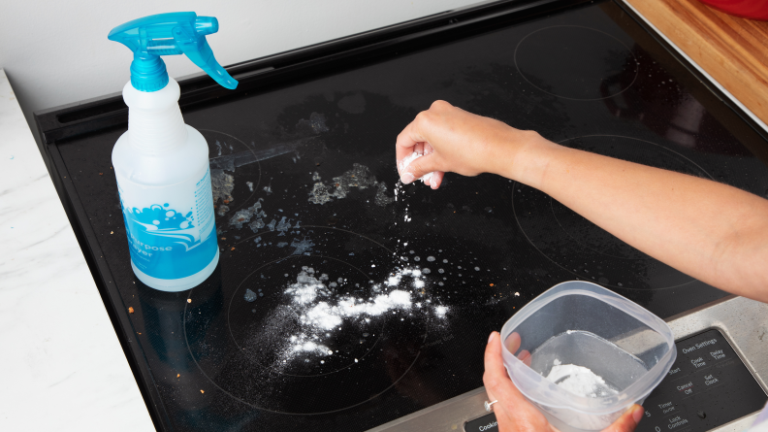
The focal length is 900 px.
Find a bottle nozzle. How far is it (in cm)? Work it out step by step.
Pixel: (169, 44)
Edges: (108, 37), (212, 51)
Apparent size = √((212 − 108)² + (51 − 37)²) = 105 px
Physical size ≈ 9.4 cm
Depth = focal length × physical size / apparent size = 900 × 9.4 / 105 = 80.6 cm
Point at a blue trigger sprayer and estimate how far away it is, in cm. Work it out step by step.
Pixel: (166, 155)
Edges: (162, 14), (170, 289)
Apparent size = √((170 − 162)² + (289 − 14)²) = 275 px
Physical size ≈ 25.9 cm
Depth = focal length × physical size / apparent size = 900 × 25.9 / 275 = 84.8 cm
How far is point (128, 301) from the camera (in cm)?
93.8
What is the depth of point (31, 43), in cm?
106.5
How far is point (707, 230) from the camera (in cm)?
82.4
